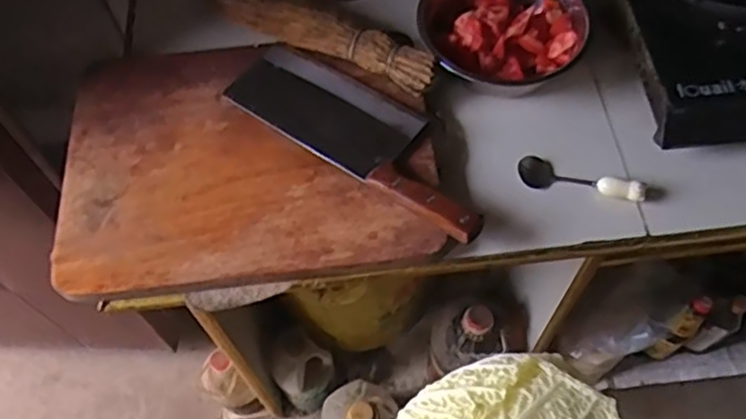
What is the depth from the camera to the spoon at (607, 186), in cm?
71.0
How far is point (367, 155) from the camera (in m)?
0.692
